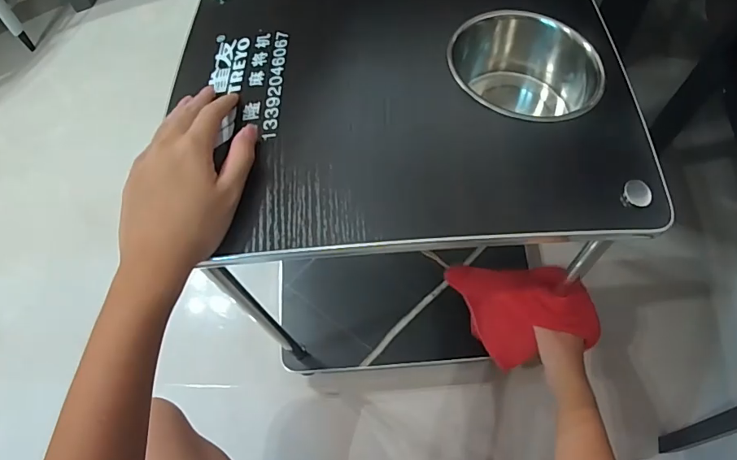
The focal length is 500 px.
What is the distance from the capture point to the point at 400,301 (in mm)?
759

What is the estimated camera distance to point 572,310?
52.1 cm

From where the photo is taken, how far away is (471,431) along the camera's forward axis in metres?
0.74

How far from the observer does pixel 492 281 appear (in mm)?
604

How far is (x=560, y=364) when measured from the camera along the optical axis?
50.3cm

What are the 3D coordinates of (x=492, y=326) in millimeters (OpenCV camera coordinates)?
(162, 126, 634)

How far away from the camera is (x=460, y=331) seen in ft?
2.35

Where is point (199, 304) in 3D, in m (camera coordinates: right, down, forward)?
(-0.316, 0.129, 0.884)

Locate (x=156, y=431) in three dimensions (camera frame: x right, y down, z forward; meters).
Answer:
(-0.221, 0.193, 0.444)

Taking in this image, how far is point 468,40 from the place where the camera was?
39.1 cm

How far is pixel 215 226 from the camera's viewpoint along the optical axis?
32.3 cm

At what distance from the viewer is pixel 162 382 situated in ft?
2.68
